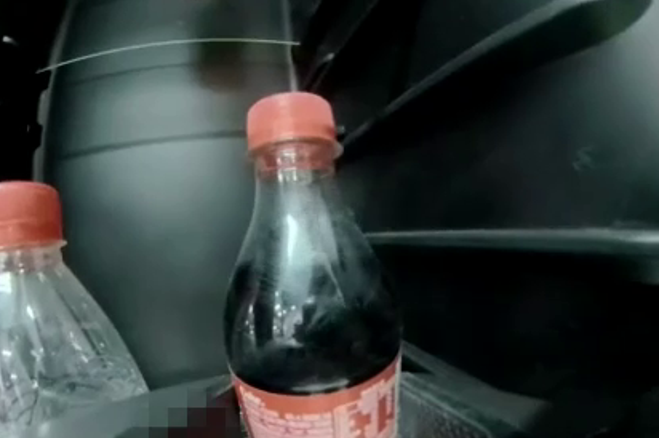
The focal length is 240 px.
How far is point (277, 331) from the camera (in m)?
0.07
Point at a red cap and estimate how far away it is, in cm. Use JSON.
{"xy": [280, 117], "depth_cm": 7.0}
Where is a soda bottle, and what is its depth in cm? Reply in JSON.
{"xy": [312, 318], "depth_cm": 6.5}
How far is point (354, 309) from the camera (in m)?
0.07
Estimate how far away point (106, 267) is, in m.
0.20
